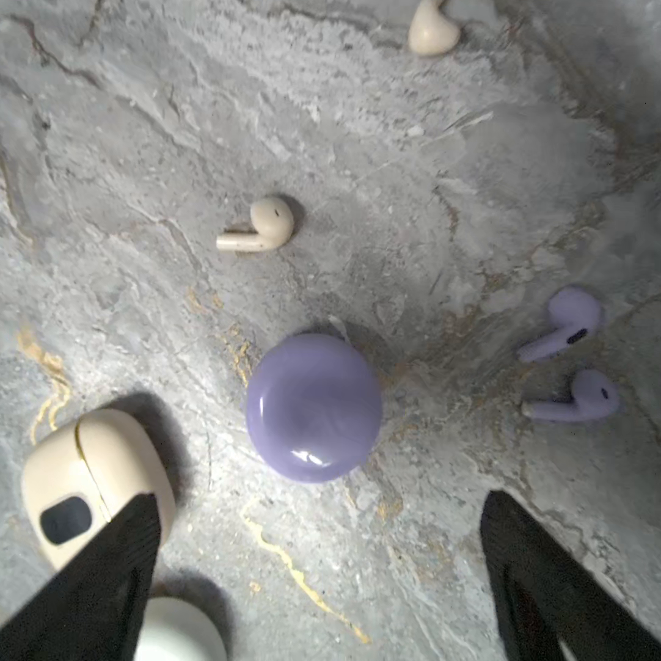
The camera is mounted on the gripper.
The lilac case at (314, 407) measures 5.0 cm across.
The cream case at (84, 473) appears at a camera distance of 13.9 cm.
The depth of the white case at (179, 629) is 14.7 cm.
